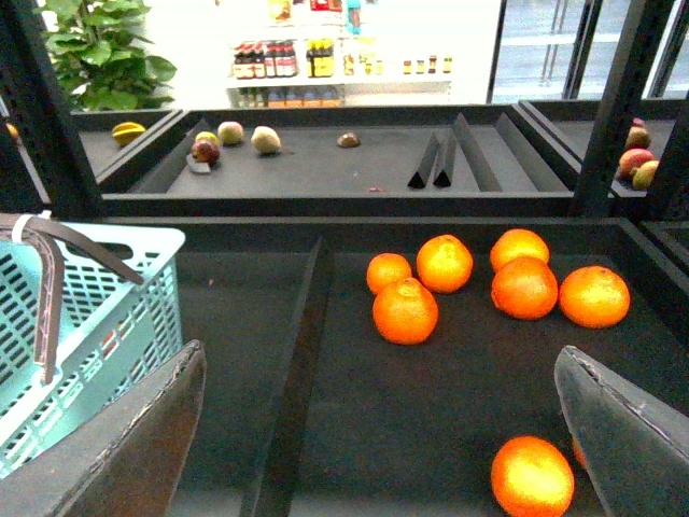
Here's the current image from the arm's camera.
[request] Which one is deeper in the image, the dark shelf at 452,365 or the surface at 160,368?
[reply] the dark shelf at 452,365
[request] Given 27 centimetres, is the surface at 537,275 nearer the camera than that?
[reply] no
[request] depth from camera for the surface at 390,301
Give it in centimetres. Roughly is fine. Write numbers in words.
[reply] sixty-two centimetres
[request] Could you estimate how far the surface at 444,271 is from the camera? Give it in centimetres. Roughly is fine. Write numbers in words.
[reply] seventy centimetres
